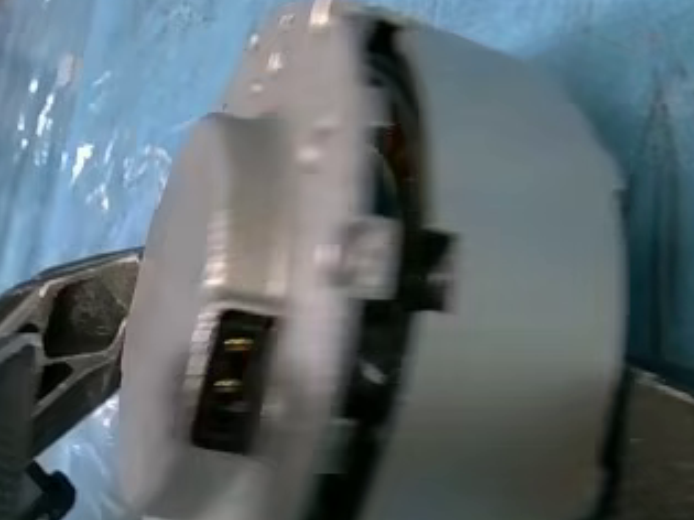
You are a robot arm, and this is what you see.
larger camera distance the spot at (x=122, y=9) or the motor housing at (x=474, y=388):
the spot at (x=122, y=9)
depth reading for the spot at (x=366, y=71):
9.7 centimetres
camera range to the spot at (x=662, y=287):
11.3 centimetres
